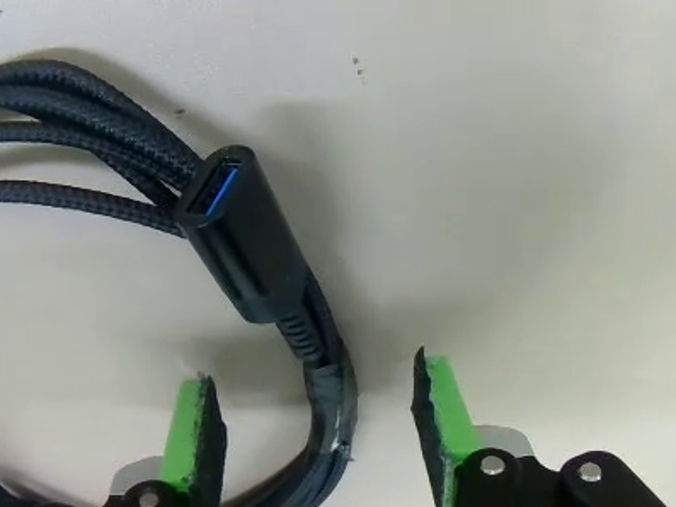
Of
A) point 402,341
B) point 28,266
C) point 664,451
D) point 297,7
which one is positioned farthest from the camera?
point 664,451

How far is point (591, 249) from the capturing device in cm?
15.2

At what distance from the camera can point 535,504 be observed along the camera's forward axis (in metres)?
0.10

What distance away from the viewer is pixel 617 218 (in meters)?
0.15

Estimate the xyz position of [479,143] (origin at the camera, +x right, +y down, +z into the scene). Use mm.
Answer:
(31, -24, 133)

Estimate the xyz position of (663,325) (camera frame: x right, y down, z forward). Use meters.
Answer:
(0.099, 0.022, 0.170)

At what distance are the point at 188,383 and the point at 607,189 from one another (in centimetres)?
11.3

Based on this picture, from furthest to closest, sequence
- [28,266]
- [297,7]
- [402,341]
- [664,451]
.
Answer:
[664,451] > [402,341] > [28,266] > [297,7]

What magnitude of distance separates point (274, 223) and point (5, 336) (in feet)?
0.30

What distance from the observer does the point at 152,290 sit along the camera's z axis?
14.6 centimetres

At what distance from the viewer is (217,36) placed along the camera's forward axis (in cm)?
11.5

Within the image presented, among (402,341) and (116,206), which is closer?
(116,206)

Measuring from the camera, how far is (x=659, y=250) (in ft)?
0.51

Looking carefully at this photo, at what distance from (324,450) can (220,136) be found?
0.09 meters

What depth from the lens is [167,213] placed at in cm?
12.6

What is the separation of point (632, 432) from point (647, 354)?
1.55 inches

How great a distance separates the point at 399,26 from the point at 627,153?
0.212ft

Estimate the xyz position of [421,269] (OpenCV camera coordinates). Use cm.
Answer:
(2.0, 0.4, 15.0)

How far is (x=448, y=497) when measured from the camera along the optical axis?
0.11 m

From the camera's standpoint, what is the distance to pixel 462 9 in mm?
117

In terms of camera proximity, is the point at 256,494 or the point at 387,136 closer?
the point at 387,136

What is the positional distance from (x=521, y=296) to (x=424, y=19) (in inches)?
3.04

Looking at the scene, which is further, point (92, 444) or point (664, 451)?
point (664, 451)
